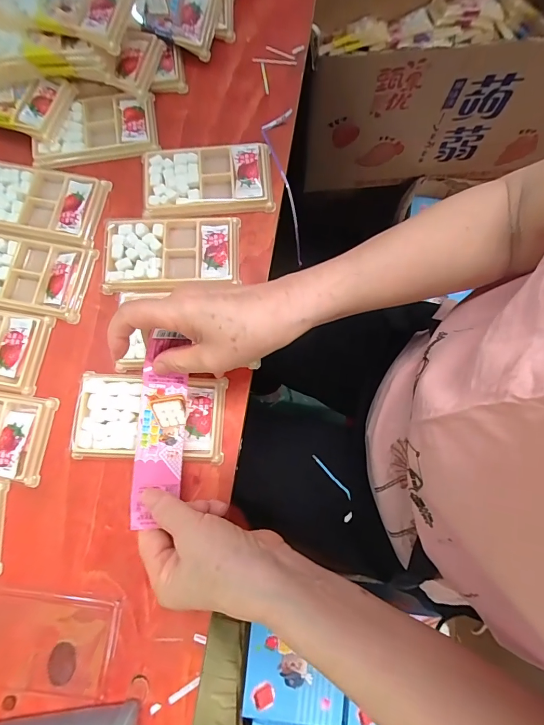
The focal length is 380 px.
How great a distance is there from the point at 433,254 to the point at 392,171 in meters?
0.608

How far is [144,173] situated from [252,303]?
0.780ft

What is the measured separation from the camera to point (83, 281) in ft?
1.258

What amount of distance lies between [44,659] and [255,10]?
0.701 metres

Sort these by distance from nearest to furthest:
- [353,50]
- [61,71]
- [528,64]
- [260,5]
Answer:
1. [61,71]
2. [260,5]
3. [528,64]
4. [353,50]

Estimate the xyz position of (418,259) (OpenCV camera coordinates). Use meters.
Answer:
(0.112, -0.079, 0.289)

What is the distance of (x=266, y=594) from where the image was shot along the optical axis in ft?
0.750

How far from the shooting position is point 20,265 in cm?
38.3

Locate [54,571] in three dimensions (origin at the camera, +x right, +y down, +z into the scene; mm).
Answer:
(-190, 183, 329)

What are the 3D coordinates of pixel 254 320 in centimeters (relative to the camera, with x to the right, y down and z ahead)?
(-1.2, -2.9, 26.6)

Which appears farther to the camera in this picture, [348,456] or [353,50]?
[353,50]

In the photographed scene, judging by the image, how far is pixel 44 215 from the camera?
39.7 cm

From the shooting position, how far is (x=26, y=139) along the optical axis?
41.4 cm

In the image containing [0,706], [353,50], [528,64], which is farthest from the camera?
[353,50]

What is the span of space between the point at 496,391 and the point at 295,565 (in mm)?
169

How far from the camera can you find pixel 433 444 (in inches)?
10.52

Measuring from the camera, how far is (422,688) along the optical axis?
0.224 metres

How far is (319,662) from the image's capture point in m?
0.230

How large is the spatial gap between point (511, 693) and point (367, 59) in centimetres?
72.6

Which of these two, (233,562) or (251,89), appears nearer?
(233,562)

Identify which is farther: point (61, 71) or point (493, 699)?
point (61, 71)

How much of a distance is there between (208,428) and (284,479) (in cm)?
20.1

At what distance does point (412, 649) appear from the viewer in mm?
240
